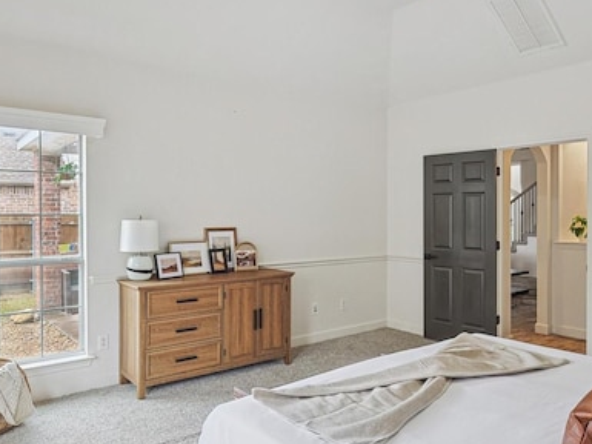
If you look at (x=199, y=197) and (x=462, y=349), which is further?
(x=199, y=197)

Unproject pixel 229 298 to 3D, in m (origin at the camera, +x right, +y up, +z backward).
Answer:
(-0.55, -0.64, -4.20)

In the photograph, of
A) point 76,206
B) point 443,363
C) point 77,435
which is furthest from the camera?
point 76,206

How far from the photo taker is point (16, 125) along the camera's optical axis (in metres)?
3.55

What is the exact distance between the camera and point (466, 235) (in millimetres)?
5214

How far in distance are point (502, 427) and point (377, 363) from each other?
0.82 meters

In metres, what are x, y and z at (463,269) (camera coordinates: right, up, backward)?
(1.75, -0.50, -5.25)

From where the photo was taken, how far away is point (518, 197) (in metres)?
9.50

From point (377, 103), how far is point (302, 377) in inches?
126

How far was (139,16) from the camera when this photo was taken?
12.0ft

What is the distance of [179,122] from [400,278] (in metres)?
3.11

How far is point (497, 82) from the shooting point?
4.86 meters

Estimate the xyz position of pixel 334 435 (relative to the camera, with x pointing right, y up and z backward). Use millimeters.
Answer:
(124, -692, -1639)

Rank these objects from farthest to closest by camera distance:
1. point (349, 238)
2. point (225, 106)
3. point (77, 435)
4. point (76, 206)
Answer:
point (349, 238)
point (225, 106)
point (76, 206)
point (77, 435)

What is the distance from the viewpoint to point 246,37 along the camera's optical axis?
4.22 m

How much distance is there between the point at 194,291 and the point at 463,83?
11.0 ft

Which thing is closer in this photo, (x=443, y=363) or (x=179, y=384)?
(x=443, y=363)

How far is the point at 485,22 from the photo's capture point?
4.22 metres

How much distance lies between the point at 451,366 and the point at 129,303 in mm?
2557

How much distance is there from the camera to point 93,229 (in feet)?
12.8

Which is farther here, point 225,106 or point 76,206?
point 225,106

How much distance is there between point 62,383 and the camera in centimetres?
379

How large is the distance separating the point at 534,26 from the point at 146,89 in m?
3.24
